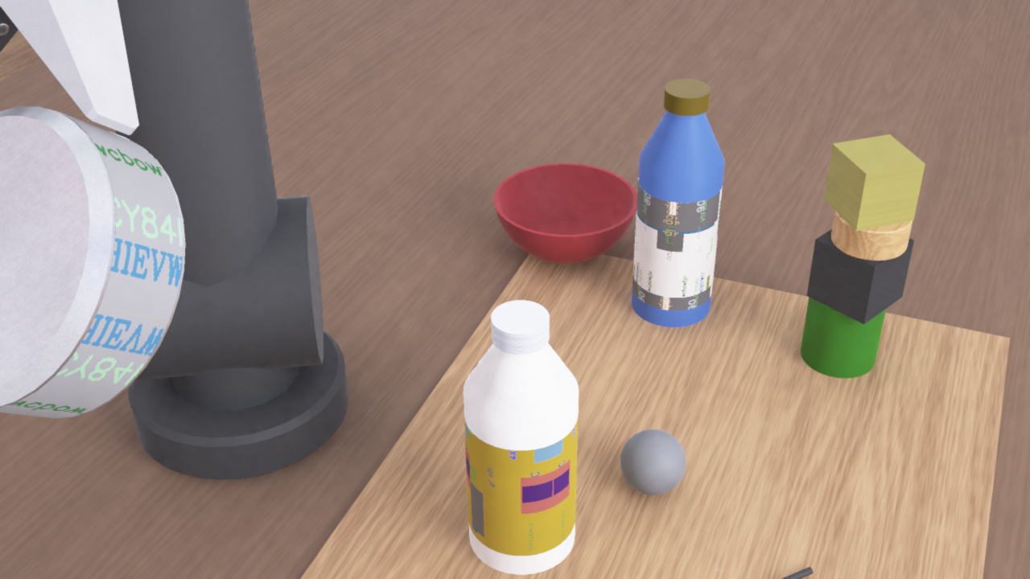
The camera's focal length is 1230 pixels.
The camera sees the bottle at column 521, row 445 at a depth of 25.4 inches.
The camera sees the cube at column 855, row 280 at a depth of 31.2 inches.
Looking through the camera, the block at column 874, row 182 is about 29.7 inches away.
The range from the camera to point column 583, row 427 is 31.7 inches.
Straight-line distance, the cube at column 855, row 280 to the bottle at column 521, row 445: 10.9 inches.
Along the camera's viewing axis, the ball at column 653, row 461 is 28.7 inches out.
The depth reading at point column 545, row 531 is 27.0 inches.
